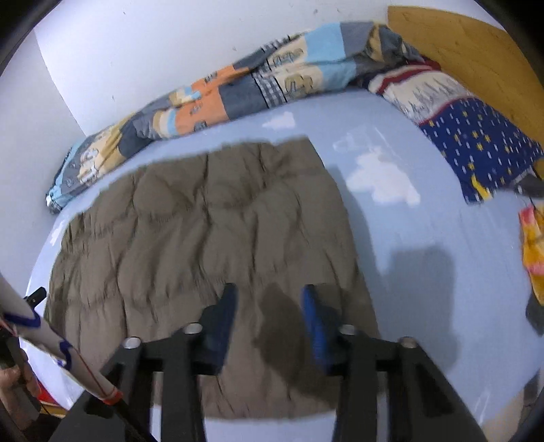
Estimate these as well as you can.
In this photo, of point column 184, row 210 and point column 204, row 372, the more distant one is point column 184, row 210.
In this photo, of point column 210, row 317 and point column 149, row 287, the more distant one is point column 149, row 287.
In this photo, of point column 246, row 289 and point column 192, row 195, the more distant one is point column 192, row 195.
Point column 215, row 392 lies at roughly 12 centimeters from the camera.
